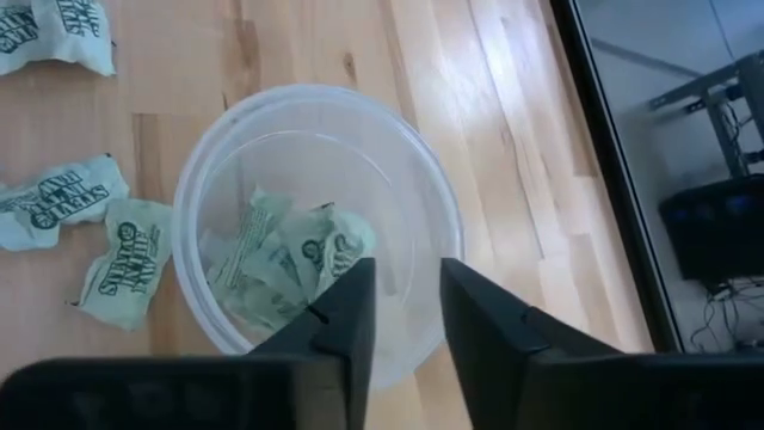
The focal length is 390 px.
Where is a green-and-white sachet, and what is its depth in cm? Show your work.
Position in the image: (125, 272)
Edges: (109, 322), (148, 202)
Size in the image = √((148 - 109)² + (322 - 202)²) = 126 px
Actual size ≈ 5.1 cm
Distance from the camera = focal length × actual size / size in the image = 390 × 5.1 / 126 = 15.8 cm
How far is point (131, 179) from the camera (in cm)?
17.8
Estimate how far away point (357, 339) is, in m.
0.07
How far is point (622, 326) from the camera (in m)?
0.35
